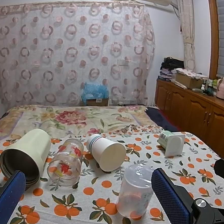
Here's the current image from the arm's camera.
Which one is farther, camera-wise: the white square-rimmed cup at pixel (172, 143) or the wooden cabinet at pixel (204, 111)?
the wooden cabinet
Could you work out the distance between the white paper cup at pixel (108, 153) and the floral bedspread at pixel (73, 119)? (Unit: centimeters)
around 100.3 centimetres
What's the depth to the floral bedspread at pixel (73, 119)? (Unit: centimeters)
around 130.7 centimetres
Distance, the wooden cabinet at pixel (204, 111) to the white square-rimmed cup at pixel (172, 143)? (Unit: centimeters)
around 135.0 centimetres
Longest side of the white paper cup at pixel (108, 153) — how long? (Unit: centimeters)
around 9.0 centimetres
